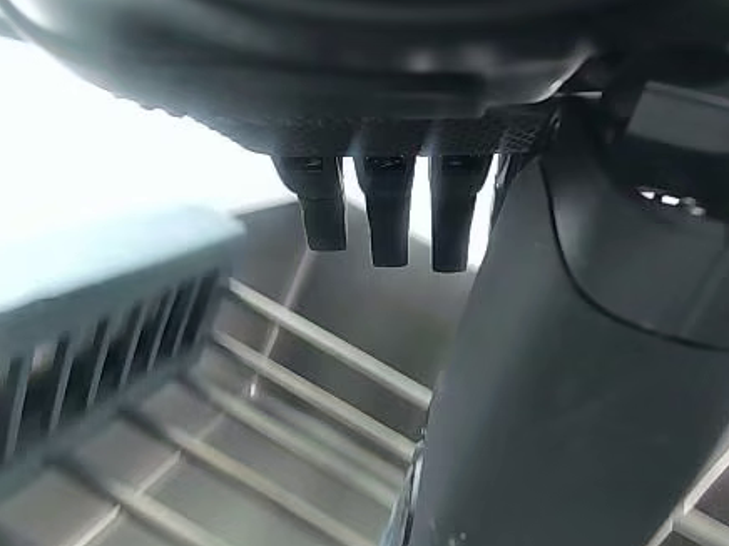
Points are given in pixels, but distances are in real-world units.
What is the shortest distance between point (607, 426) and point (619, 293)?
20 millimetres

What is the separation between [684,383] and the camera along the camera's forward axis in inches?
2.26

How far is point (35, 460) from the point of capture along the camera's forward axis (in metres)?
0.18

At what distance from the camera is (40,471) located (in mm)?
188

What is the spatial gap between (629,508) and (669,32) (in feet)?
0.20

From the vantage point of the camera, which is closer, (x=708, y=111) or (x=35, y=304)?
(x=708, y=111)

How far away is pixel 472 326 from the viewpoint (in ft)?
0.24

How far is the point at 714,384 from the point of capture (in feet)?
0.18

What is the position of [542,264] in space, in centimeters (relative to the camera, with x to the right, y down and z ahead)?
(2.2, -0.1, 5.9)

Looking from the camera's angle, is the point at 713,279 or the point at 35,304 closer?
the point at 713,279

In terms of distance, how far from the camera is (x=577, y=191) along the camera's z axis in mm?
54

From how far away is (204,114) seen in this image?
6.4 centimetres

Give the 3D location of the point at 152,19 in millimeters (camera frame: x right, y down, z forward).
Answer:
(-19, -24, 48)

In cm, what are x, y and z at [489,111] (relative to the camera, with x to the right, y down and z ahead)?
(1.7, -2.3, 6.8)

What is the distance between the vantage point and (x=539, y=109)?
0.214ft

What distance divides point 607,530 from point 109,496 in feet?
0.64

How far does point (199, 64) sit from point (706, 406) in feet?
0.23

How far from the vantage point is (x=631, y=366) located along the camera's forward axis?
0.06 meters

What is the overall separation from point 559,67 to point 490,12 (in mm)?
10

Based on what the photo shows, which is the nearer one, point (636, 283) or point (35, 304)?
point (636, 283)
